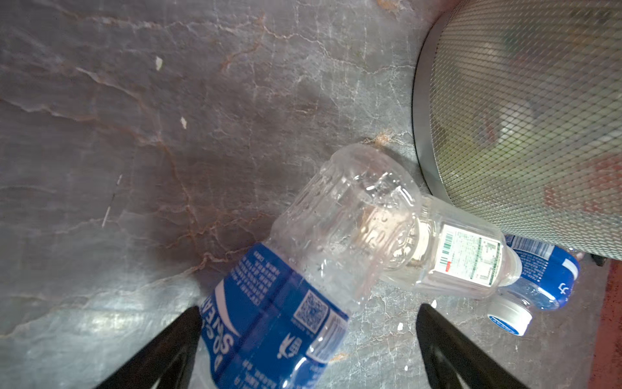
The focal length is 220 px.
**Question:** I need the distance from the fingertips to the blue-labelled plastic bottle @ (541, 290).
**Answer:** roughly 10.2 inches

